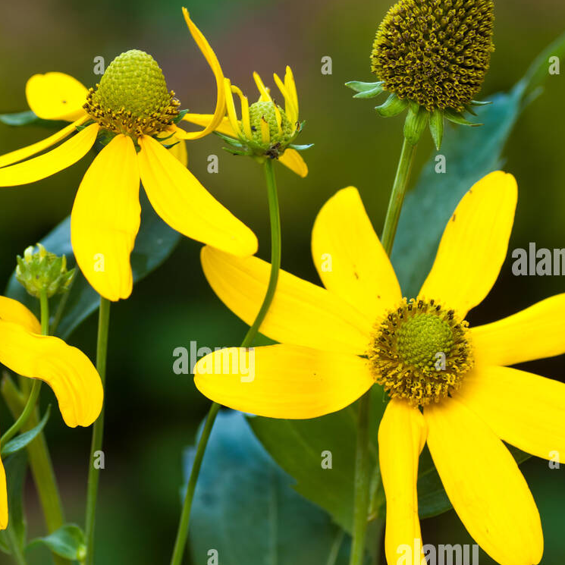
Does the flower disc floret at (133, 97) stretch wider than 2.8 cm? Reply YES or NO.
NO
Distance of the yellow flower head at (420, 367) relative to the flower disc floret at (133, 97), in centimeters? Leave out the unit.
8
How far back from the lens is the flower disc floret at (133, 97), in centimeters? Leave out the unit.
30
